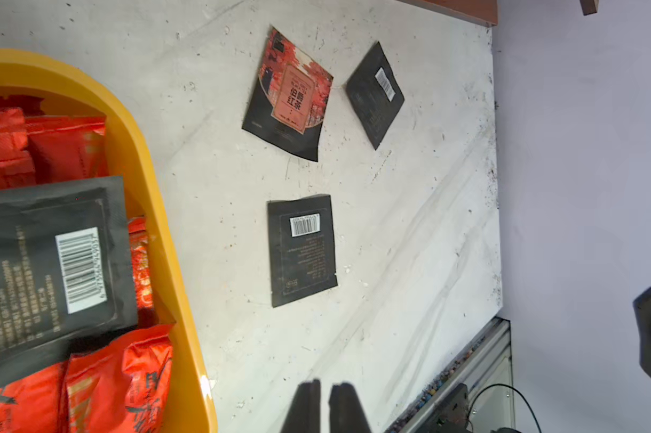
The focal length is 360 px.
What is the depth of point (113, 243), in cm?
17.3
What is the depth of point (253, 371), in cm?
31.1
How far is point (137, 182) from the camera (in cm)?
18.9
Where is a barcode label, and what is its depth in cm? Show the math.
Location: (80, 243)
Edges: (75, 231), (89, 307)
Span in the image = sqrt((89 - 75)^2 + (307 - 231)^2) = 77 px
Actual span ≈ 3.5 cm
Distance from the camera = focal length * actual span / span in the image = 360 * 3.5 / 77 = 16.4 cm
